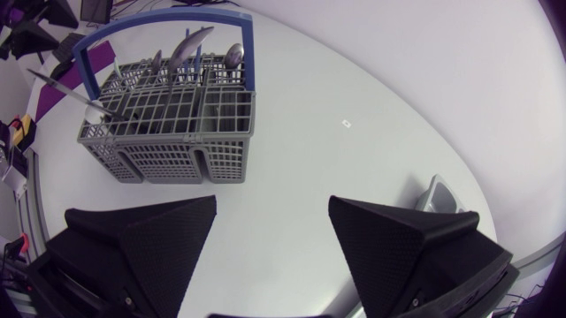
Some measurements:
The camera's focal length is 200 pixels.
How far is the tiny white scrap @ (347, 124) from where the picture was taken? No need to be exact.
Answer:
39 centimetres.
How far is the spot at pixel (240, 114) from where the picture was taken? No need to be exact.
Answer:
21 centimetres.
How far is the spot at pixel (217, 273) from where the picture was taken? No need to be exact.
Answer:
21 centimetres.
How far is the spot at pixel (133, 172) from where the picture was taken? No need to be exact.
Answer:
23 centimetres.
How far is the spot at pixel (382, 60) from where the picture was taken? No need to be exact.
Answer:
50 centimetres.
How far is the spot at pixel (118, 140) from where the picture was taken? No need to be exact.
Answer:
17 centimetres.
